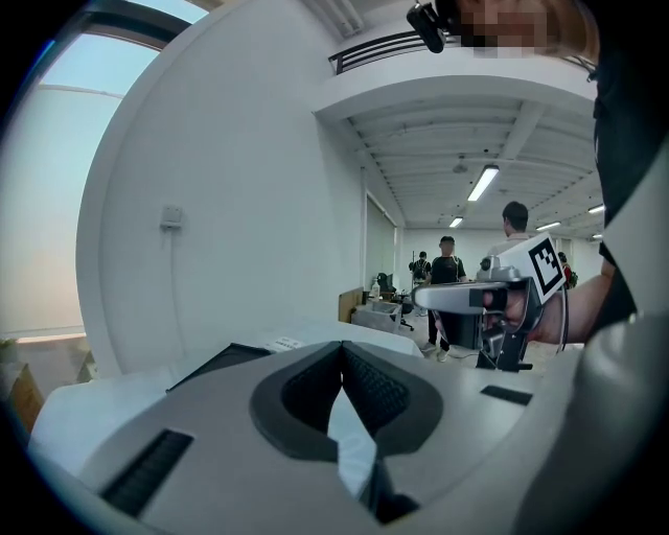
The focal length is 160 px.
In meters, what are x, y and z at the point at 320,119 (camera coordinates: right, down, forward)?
(-0.161, -1.376, 1.168)

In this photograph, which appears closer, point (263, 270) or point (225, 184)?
point (225, 184)

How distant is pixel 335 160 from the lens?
1425 mm

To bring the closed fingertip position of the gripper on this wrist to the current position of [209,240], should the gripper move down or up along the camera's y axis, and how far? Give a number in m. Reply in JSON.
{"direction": "up", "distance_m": 0.163}

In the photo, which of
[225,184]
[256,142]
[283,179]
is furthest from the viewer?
[283,179]

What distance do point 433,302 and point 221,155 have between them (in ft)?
3.156

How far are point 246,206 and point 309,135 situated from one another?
88.4 centimetres

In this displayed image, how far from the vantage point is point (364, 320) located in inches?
69.22

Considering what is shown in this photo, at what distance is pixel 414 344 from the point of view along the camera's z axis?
590mm

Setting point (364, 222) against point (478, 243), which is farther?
point (478, 243)

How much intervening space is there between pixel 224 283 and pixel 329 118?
62.71 inches

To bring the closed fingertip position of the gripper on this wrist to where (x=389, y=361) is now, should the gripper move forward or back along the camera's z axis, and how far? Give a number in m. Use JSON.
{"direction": "back", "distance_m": 0.034}

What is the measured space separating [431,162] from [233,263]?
2732mm

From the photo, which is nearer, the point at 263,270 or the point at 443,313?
the point at 443,313

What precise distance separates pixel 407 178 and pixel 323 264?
2.317 m

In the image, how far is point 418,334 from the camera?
259.7 cm

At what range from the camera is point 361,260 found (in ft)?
6.938

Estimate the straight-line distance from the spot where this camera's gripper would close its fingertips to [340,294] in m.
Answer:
1.563

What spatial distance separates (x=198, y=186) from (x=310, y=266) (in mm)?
883

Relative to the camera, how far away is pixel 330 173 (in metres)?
1.382

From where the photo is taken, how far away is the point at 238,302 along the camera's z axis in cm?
71.0

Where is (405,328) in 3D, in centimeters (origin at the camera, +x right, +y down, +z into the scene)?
(135.4, 126.8, 290.6)

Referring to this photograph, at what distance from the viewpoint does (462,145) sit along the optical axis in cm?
141.5

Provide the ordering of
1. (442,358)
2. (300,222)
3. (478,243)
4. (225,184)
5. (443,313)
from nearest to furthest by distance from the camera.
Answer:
(443,313), (225,184), (300,222), (442,358), (478,243)

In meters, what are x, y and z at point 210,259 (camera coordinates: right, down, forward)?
(-0.560, -0.026, 0.589)

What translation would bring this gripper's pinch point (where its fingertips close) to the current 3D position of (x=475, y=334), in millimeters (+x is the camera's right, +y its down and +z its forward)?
(178, 41, 54)

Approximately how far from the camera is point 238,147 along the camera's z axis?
627 millimetres
